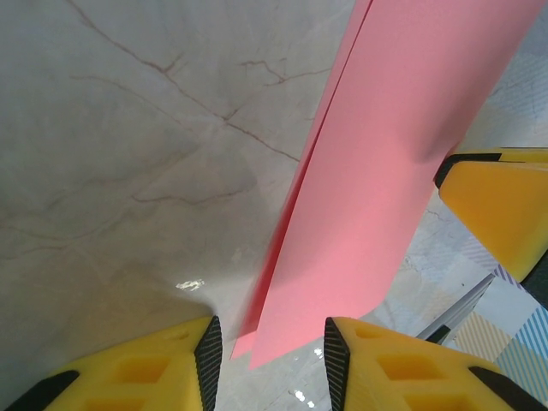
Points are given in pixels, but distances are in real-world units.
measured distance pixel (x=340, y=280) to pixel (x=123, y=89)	0.113 m
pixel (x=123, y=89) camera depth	0.048 m
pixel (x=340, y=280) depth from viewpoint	0.138 m
